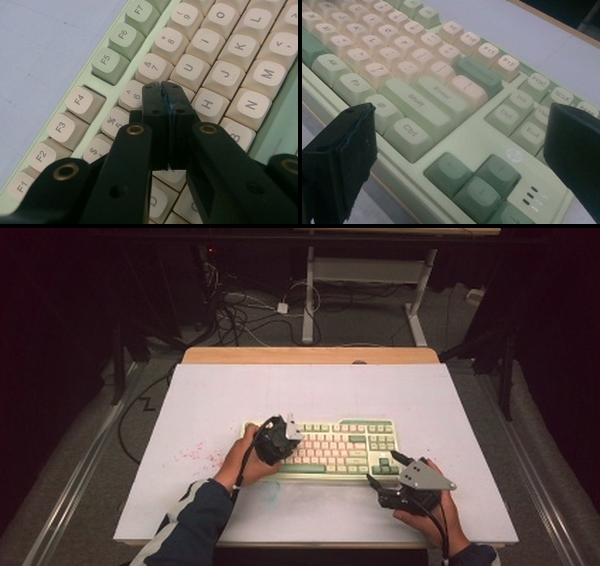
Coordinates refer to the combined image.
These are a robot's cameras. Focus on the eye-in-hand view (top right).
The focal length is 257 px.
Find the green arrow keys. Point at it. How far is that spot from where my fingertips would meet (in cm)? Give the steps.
Where the fingertips would meet: pixel (460, 126), depth ~ 11.2 cm
Green arrow keys: pixel (480, 190), depth ~ 12.2 cm
Ahead = object depth - fingertip depth = 12.2 - 11.2 = 1.0 cm
Right of the fingertips ~ 1.0 cm
Down from the fingertips ~ 3.1 cm
Distance = sqrt(ahead**2 + right**2 + down**2) = sqrt(1.0**2 + 1.0**2 + 3.1**2) = 3.4 cm
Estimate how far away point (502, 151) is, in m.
0.149
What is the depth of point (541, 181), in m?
0.140
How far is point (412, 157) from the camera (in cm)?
13.2
